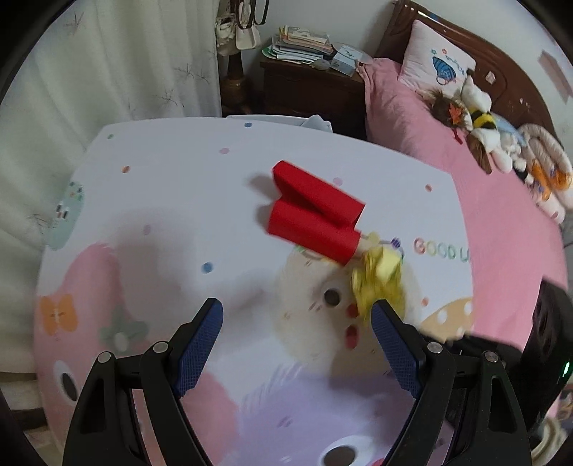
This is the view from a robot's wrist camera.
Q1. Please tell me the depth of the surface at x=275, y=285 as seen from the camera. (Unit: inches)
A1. Its depth is about 8.2 in.

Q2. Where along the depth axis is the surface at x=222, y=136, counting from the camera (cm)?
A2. 26.4 cm or so.

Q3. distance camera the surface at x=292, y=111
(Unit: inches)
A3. Maybe 35.2 in.

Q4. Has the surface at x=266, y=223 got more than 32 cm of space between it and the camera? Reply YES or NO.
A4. NO.

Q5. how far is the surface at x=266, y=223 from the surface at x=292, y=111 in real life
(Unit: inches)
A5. Close to 34.9 in.

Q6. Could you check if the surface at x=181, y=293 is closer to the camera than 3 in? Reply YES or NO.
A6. NO.

